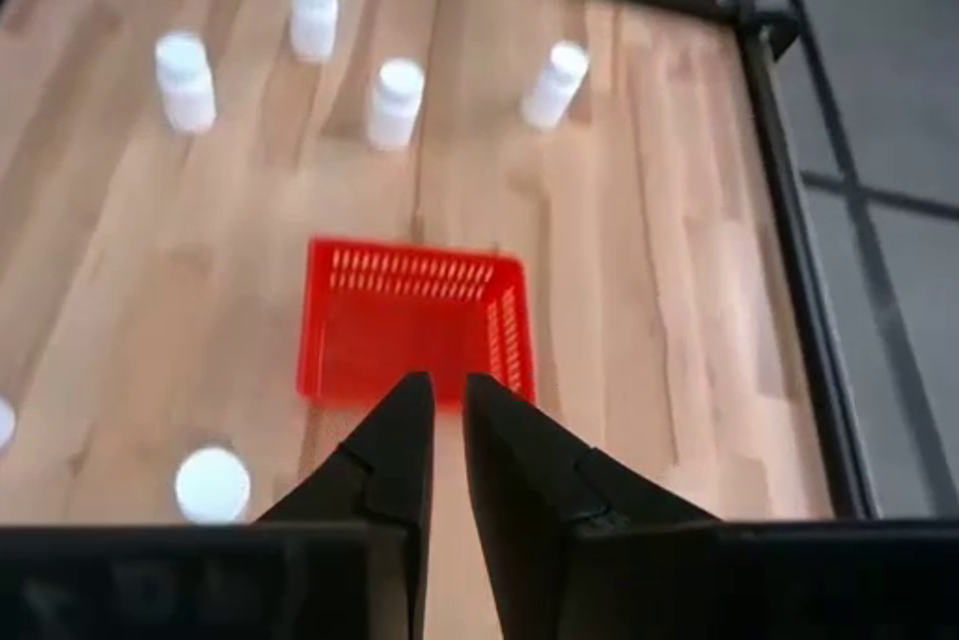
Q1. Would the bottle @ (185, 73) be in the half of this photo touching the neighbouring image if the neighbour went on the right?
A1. No.

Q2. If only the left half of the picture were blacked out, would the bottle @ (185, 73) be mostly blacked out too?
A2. Yes.

